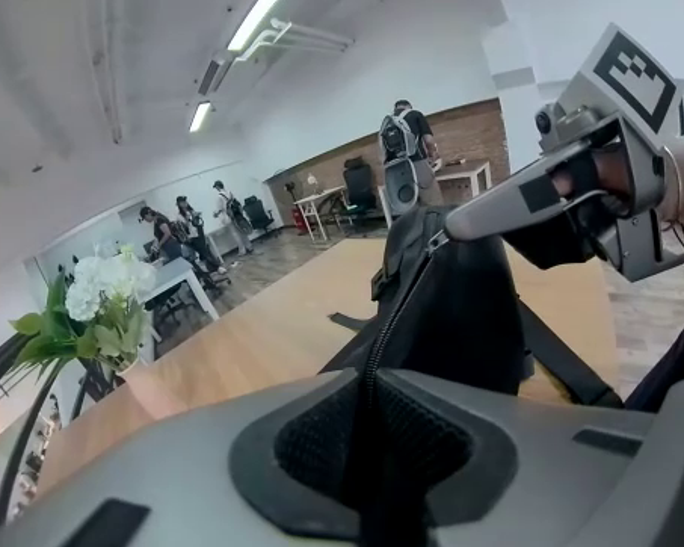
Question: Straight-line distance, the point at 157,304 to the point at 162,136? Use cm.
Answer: I get 377 cm.

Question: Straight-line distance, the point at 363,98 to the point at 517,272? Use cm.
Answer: I get 330 cm.

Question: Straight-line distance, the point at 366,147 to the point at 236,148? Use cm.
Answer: I get 364 cm.

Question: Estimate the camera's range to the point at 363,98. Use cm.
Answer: Looks like 263 cm.

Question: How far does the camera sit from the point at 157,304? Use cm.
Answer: Around 262 cm.

